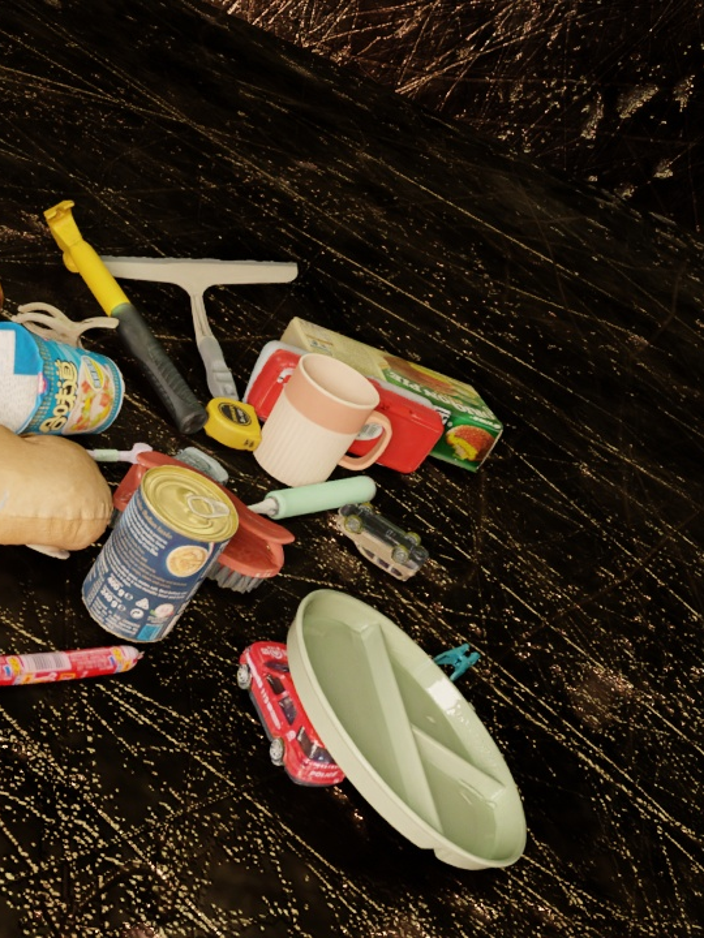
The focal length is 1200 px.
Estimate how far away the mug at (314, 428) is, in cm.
114.4
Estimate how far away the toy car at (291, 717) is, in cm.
84.9
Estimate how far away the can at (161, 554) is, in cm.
85.9
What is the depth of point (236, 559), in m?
0.93
